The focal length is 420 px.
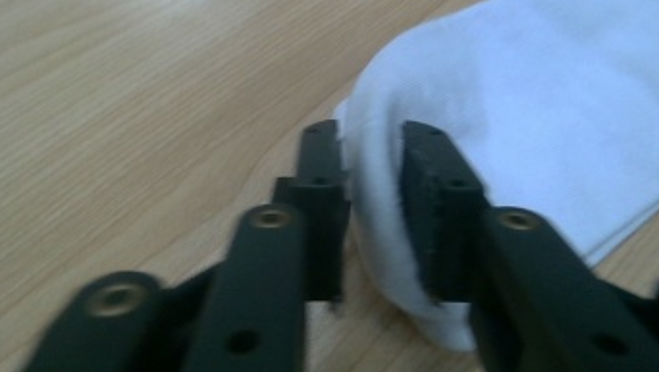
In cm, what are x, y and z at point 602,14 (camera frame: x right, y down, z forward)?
(9.9, -6.2, 14.5)

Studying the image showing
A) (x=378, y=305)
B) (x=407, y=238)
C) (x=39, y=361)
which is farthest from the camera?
(x=378, y=305)

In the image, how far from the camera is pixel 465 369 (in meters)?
0.108

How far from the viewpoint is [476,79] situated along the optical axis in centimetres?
13.3

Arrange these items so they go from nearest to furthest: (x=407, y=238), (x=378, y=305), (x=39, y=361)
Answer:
(x=39, y=361)
(x=407, y=238)
(x=378, y=305)

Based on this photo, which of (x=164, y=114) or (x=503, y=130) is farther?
(x=164, y=114)

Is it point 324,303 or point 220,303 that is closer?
point 220,303

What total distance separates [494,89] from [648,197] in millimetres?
53

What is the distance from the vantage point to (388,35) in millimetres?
153

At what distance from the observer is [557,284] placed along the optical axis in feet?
0.193

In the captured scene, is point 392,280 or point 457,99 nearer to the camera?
point 392,280

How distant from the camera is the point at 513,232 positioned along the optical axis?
0.070 meters

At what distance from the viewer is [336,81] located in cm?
14.8

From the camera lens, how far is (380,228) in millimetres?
97

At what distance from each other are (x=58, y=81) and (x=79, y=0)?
1.60 inches

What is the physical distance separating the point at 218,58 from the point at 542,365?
142 millimetres

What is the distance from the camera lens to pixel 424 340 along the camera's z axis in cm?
11.5

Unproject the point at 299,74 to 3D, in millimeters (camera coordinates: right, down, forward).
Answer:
(-11, -40, 150)

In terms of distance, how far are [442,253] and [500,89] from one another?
0.075m

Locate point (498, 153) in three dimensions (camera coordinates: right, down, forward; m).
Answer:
(0.049, -0.010, 0.120)

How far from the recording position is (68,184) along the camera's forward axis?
14.1 centimetres

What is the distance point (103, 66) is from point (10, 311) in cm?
8.8

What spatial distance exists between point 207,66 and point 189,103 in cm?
1.6
